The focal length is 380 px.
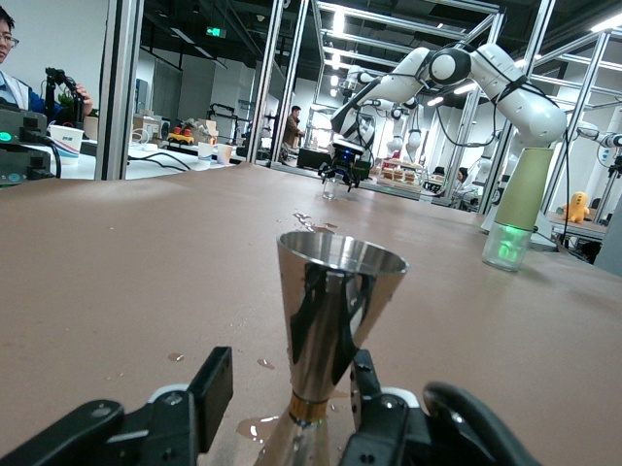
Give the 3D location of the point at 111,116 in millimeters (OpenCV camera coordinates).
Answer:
(-350, -210, 646)

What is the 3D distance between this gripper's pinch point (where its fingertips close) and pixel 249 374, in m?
0.09

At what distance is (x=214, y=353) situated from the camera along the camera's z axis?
15.2cm

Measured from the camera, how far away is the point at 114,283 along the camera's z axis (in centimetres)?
33.0

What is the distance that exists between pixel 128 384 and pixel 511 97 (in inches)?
46.99

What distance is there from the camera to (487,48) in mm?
1071

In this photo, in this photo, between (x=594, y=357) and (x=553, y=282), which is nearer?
(x=594, y=357)

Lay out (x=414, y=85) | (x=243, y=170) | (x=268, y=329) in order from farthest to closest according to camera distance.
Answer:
1. (x=243, y=170)
2. (x=414, y=85)
3. (x=268, y=329)

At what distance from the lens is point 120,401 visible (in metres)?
0.20

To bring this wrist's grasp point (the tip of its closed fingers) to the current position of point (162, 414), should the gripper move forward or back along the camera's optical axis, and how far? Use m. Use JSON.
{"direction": "back", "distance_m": 0.056}

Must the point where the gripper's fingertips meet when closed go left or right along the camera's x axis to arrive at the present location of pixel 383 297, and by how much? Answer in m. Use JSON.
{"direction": "right", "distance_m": 0.032}

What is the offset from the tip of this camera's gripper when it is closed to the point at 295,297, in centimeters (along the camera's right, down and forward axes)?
(0.5, -4.3, -4.6)

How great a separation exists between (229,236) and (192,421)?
1.513 feet

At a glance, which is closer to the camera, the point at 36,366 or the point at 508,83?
the point at 36,366

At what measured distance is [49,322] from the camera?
0.26 meters

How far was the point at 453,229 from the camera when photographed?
1112 millimetres

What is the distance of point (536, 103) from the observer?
103.7 cm

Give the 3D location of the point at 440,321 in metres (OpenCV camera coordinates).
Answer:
(0.135, 0.090, 0.401)

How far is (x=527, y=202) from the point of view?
0.69m

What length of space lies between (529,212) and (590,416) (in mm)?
489

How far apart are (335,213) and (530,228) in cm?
44.2

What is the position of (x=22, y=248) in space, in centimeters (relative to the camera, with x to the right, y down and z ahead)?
(-28.2, 1.0, 36.1)

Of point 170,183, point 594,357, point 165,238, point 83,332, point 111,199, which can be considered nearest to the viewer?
point 83,332

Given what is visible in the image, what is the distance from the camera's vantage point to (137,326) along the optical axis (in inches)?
10.74

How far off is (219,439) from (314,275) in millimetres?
129

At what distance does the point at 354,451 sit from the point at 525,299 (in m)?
0.56
